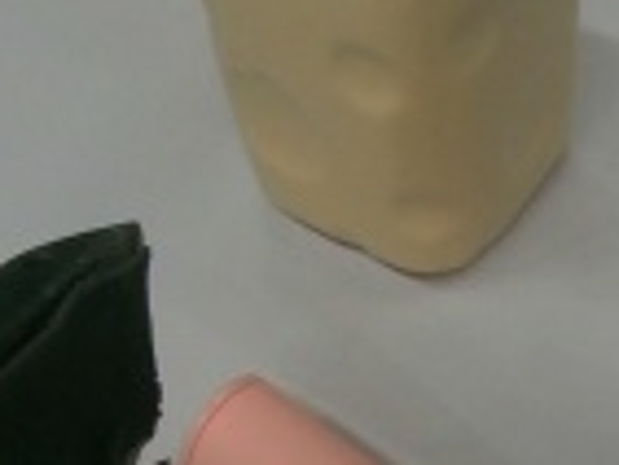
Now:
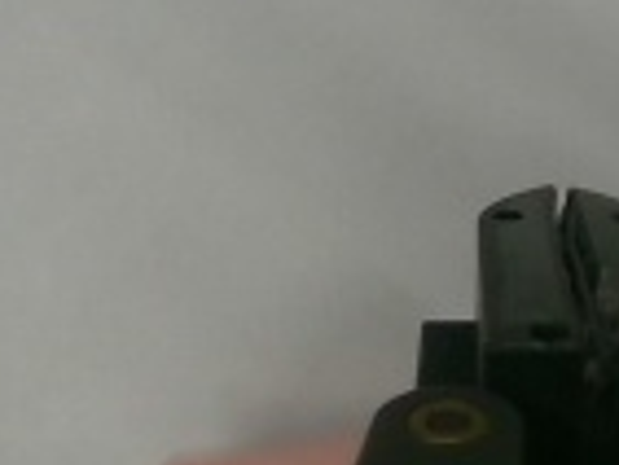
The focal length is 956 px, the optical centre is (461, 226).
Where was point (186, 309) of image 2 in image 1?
out of view
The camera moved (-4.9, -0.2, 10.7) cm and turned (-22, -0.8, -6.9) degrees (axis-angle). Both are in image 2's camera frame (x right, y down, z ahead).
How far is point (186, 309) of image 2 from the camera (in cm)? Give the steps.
Same point in image 1: out of view, so can't triangulate
Estimated depth ≈ 13.3 cm
